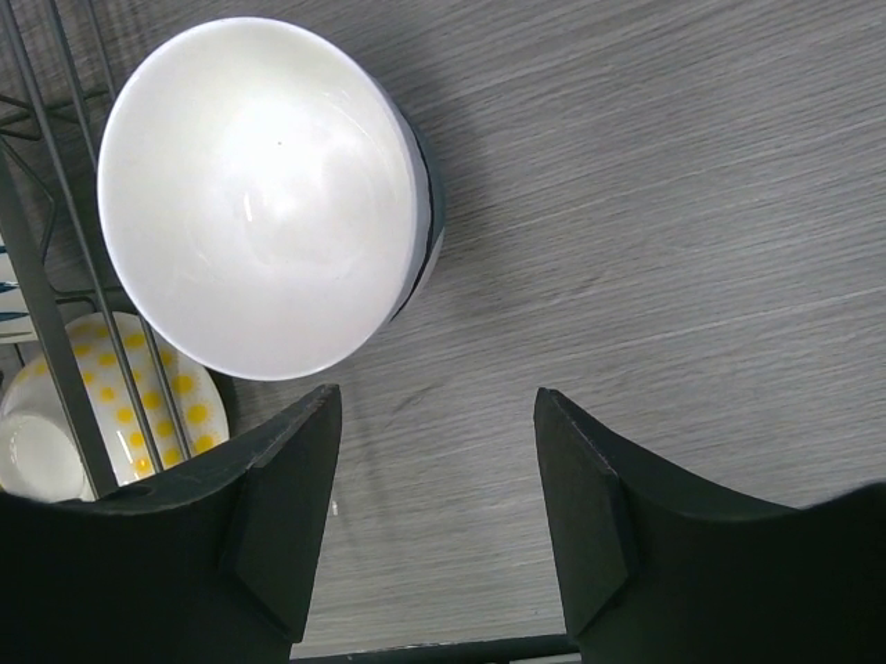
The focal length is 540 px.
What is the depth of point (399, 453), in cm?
29.2
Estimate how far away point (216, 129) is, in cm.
20.8
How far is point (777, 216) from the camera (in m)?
0.232
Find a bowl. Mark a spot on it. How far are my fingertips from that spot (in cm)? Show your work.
Where the fingertips would meet: at (434, 397), depth: about 14.9 cm
Bowl: at (263, 172), depth: about 22.9 cm
Ahead = object depth - fingertip depth = 22.9 - 14.9 = 8.0 cm
Right of the fingertips: about -7.4 cm
Down from the fingertips: about -8.5 cm
Straight-line distance = sqrt(ahead^2 + right^2 + down^2) = sqrt(8.0^2 + (-7.4)^2 + (-8.5)^2) = 13.8 cm
